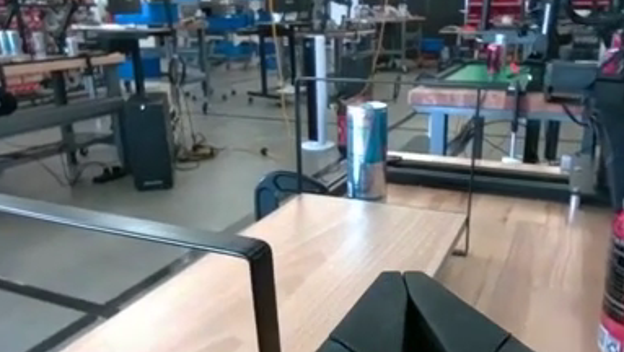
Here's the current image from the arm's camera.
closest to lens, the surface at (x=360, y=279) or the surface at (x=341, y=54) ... the surface at (x=360, y=279)
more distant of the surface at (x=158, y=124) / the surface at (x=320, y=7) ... the surface at (x=320, y=7)
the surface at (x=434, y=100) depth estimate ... 1.84 m
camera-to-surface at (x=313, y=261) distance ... 0.45 m
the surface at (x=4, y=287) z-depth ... 2.38 m
